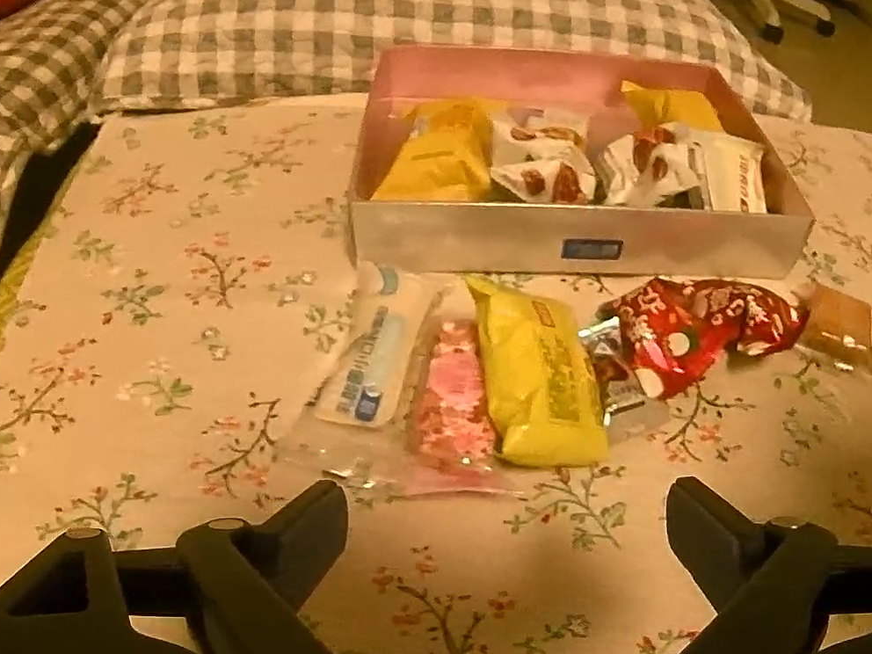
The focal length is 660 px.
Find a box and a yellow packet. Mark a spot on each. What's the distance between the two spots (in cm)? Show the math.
Box: pixel (411, 236), depth ≈ 32.3 cm
Yellow packet: pixel (543, 394), depth ≈ 24.4 cm
Offset in the image plane ≈ 9.4 cm
Depth offset = 32.3 − 24.4 = 7.9 cm
Total distance = √(offset in the image plane² + depth offset²) = √(9.4² + 7.9²) = 12.3 cm
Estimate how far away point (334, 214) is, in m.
0.363
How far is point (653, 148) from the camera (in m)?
0.330
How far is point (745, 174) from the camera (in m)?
0.365
